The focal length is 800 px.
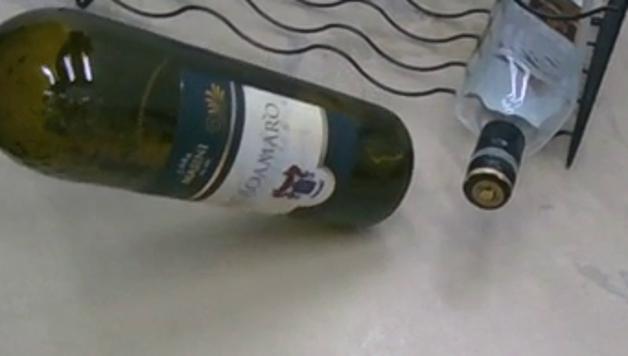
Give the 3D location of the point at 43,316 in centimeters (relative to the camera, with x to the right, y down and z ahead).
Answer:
(-13.6, 7.3, 45.0)

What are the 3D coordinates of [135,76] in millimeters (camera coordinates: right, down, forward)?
(-72, -41, 370)

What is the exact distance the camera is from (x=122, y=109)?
0.366 m

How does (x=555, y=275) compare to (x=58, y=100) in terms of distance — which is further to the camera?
(x=555, y=275)

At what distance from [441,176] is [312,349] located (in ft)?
0.540

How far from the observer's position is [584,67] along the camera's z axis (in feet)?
1.756

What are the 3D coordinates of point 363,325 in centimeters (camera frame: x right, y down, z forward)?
(2.8, 8.3, 45.3)

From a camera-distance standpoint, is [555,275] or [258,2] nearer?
[555,275]

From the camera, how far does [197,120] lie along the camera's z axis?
38.0 cm

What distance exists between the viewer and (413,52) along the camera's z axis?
63.1cm

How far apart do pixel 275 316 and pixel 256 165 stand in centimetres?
9.8

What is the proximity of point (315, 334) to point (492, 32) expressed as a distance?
23.9 cm

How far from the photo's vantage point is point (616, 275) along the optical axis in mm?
488

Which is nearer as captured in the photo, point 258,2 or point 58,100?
point 58,100

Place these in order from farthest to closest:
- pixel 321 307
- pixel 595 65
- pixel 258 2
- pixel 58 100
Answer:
1. pixel 258 2
2. pixel 595 65
3. pixel 321 307
4. pixel 58 100

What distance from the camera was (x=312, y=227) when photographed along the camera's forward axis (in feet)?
1.650

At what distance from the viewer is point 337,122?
0.430m

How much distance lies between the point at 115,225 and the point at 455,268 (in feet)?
0.649

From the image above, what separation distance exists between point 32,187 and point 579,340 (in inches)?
13.03

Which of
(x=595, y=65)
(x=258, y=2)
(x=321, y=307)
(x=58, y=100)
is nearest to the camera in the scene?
(x=58, y=100)

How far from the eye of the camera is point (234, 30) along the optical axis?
2.016ft

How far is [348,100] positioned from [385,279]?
0.351 feet

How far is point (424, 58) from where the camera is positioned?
627 millimetres
